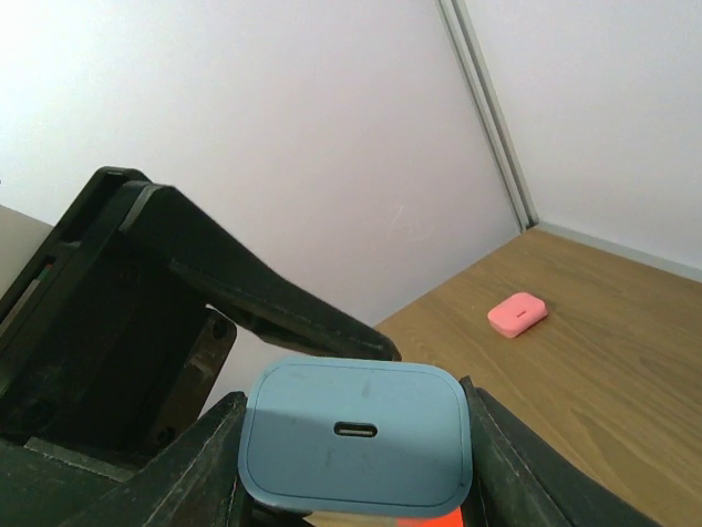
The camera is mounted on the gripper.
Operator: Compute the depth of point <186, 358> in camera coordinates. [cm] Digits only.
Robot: 14.5
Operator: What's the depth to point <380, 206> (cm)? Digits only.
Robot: 73.0
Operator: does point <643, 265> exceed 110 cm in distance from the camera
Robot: no
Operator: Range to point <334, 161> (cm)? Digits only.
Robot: 68.9
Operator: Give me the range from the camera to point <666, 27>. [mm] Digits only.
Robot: 388
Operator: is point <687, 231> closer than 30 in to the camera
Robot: yes
